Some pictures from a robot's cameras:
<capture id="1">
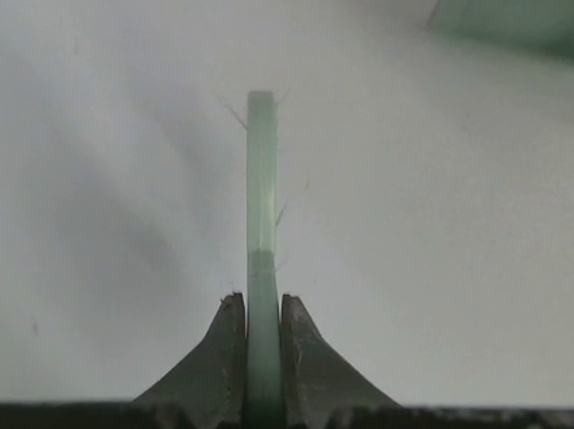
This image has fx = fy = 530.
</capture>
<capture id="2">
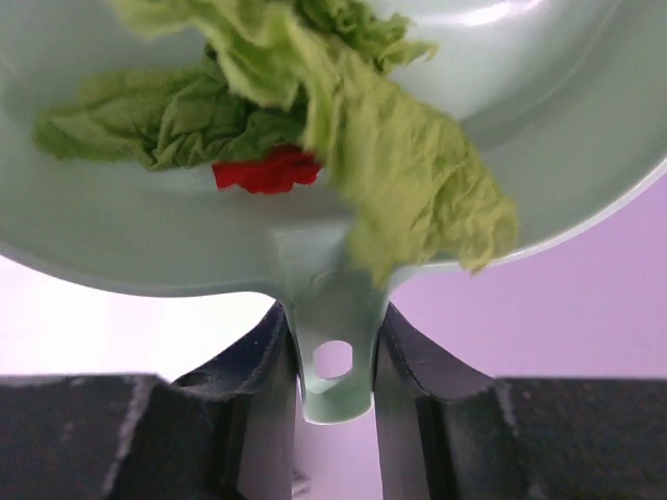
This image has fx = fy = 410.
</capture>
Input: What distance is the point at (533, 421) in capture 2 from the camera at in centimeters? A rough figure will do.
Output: 3 centimeters
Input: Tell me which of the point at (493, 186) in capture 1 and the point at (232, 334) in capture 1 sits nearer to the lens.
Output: The point at (232, 334) in capture 1
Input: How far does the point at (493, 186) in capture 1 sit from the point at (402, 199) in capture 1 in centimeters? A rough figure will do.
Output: 6 centimeters
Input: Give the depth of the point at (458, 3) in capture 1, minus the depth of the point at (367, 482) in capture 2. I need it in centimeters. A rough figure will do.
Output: -19 centimeters
